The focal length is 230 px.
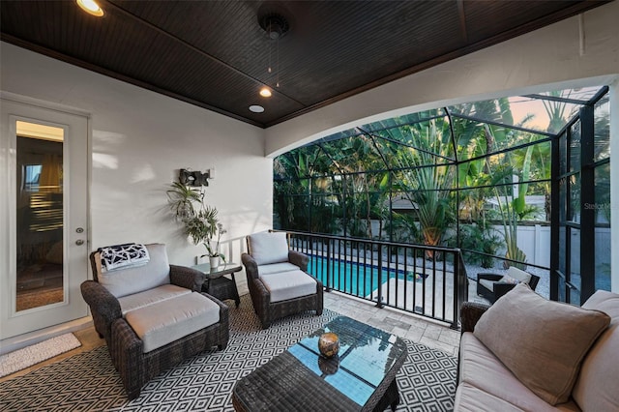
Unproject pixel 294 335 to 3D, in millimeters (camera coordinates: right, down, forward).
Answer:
(-168, 1446, 2562)

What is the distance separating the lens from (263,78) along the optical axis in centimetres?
297

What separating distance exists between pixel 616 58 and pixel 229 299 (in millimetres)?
4505

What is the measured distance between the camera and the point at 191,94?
3.41 metres

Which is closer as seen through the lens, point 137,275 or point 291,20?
point 291,20

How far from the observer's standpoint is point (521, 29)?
205 centimetres

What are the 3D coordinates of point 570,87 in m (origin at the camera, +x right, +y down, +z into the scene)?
(2.26, -1.03, 1.99)

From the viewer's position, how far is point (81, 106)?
267 cm

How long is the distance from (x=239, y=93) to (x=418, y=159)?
4.35 m

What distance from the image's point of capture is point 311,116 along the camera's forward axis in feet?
12.4

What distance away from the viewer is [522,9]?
6.15ft

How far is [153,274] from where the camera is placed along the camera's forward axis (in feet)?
8.50

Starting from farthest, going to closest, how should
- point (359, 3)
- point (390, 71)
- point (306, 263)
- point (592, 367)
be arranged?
point (306, 263)
point (390, 71)
point (359, 3)
point (592, 367)

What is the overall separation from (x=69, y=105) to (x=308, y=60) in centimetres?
274

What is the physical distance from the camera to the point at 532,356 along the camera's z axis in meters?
1.26

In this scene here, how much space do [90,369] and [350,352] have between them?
2306 mm

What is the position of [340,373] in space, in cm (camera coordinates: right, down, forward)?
(20, 105, 144)

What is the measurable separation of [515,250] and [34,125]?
22.5ft

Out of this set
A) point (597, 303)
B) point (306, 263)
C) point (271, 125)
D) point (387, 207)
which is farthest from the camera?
point (387, 207)

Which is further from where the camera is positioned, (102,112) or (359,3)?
(102,112)

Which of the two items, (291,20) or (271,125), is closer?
(291,20)

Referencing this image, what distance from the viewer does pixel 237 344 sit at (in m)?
2.40

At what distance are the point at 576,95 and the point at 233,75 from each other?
383cm
